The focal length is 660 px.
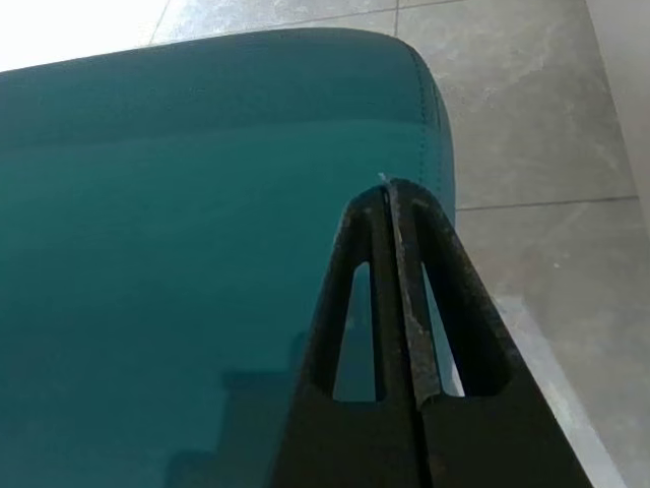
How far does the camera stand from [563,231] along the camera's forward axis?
91.0cm

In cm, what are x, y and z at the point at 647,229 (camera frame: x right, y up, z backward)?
(44.4, 2.1, -88.2)

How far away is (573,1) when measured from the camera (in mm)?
1218

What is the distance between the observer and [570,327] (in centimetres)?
82.0

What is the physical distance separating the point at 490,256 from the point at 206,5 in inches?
37.54

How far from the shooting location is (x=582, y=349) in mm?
800

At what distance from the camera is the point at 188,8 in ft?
4.890

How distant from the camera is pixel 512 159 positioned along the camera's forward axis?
101.2cm

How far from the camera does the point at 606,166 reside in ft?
3.169

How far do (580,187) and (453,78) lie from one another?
0.330m

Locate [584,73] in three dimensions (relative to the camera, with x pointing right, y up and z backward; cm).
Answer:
(44.6, 29.3, -109.7)

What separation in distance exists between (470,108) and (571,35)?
0.852 ft

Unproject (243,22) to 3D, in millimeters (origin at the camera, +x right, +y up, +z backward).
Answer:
(-181, 485, -1408)

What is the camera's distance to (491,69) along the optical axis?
1.153 metres

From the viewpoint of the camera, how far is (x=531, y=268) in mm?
883

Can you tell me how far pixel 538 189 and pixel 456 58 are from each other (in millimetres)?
354
